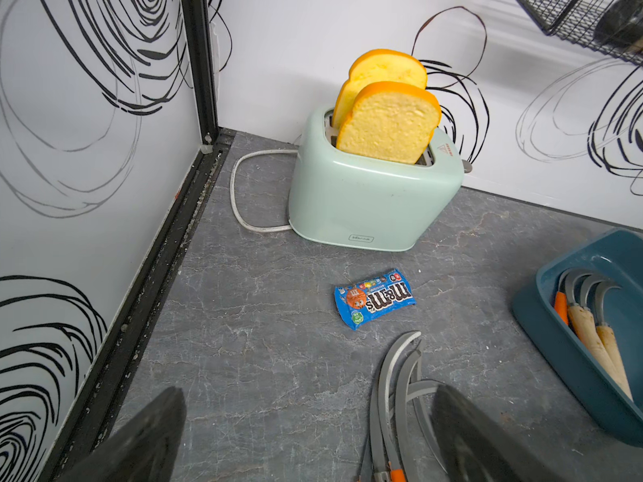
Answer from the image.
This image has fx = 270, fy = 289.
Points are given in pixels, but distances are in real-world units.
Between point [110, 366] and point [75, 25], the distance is 14 inches.
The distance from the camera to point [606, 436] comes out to 15 inches.
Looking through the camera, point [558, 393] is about 16 inches away.
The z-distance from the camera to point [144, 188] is 15 inches.
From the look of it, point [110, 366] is 13 inches from the camera.
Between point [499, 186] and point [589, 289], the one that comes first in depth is point [589, 289].
